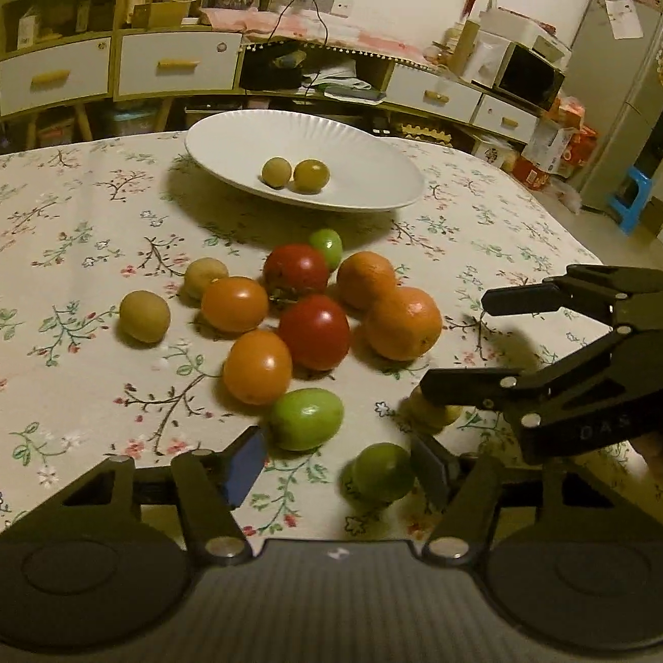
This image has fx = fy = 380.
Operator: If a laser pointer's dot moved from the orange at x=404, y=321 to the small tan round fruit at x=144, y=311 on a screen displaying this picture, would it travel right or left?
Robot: left
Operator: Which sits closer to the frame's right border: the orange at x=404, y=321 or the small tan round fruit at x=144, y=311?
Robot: the orange
